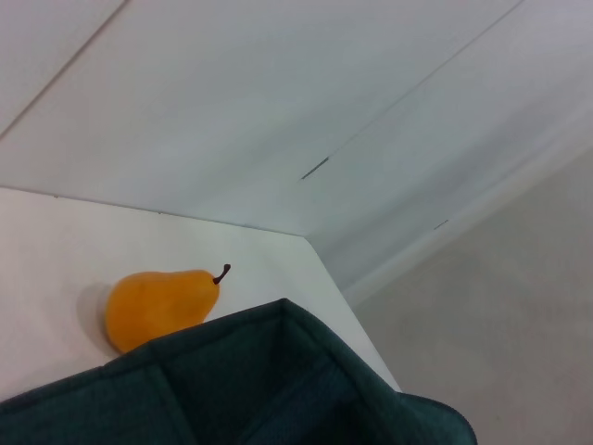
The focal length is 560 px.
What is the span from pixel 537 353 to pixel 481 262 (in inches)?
10.64

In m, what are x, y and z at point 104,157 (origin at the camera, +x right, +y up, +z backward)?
(-0.151, 0.055, -0.458)

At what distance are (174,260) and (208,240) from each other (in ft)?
0.275

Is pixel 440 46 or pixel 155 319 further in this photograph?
pixel 440 46

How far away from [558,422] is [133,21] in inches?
58.28

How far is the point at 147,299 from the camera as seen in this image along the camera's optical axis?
0.404 meters

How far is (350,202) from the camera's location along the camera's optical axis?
86.6 centimetres

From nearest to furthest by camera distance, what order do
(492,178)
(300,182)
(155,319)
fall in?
(155,319) → (300,182) → (492,178)

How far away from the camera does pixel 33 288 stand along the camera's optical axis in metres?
0.396

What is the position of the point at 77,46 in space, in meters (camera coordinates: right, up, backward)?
(-0.131, 0.109, -0.349)

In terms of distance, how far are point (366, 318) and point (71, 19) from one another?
4.711ft

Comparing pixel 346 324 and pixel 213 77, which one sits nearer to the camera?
pixel 213 77

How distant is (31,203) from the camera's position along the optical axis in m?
0.445

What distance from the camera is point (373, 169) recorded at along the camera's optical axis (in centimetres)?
79.1

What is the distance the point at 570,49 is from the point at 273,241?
47.5cm

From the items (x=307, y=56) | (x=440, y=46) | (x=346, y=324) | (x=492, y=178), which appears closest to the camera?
(x=307, y=56)

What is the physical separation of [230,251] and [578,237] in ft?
3.747

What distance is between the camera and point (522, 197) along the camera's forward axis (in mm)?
1522

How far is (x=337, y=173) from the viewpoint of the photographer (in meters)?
0.738

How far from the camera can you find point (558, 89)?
0.889m

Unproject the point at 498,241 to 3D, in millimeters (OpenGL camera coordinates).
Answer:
(562, -44, -1543)

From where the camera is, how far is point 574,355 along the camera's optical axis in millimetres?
1447

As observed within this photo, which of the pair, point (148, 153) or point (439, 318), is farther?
point (439, 318)
